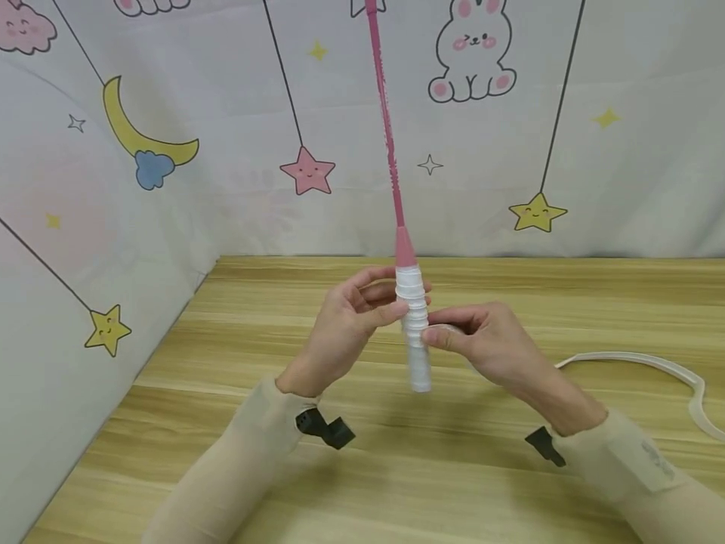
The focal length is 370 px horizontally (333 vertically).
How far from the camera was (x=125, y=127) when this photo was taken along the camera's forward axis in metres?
0.589

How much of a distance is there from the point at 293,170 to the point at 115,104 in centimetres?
30.1

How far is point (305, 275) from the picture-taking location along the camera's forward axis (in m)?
0.761

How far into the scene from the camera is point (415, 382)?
40.0cm

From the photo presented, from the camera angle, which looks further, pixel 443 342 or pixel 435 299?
pixel 435 299

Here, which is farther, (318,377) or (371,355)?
(371,355)

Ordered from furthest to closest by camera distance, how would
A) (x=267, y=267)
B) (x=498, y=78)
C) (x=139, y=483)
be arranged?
1. (x=267, y=267)
2. (x=498, y=78)
3. (x=139, y=483)

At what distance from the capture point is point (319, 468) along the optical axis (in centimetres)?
45.1

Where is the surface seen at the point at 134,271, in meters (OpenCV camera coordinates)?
(-0.384, -0.001, 0.603)

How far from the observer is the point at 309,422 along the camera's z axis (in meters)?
0.350

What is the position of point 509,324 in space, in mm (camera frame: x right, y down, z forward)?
(140, 56, 362)

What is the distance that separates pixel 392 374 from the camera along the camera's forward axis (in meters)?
0.550

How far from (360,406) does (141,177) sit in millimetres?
545

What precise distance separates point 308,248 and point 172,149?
32.5 centimetres

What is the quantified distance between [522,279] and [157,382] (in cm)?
63.3

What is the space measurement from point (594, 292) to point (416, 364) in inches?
15.51

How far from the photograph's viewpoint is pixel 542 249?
0.707 metres

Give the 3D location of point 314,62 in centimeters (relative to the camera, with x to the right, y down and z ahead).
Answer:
(-7.1, -33.9, 53.7)

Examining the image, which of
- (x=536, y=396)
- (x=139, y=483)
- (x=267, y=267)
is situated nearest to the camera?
(x=536, y=396)

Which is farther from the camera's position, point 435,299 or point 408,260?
point 435,299

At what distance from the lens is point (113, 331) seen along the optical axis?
21.54 inches

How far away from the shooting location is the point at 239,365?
1.945ft

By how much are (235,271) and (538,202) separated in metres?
0.601
